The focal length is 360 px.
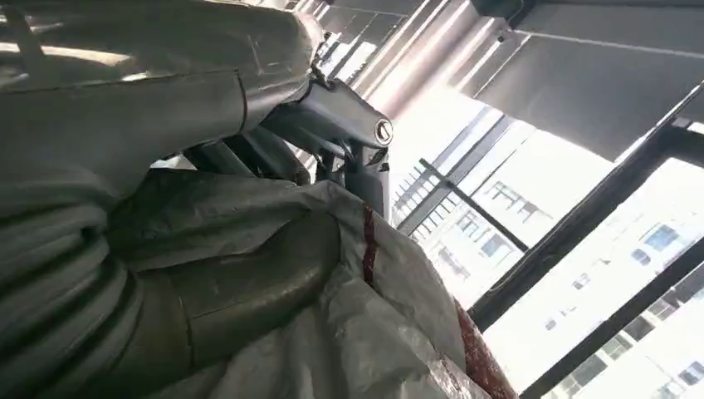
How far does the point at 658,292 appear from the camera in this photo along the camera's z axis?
2.065 meters
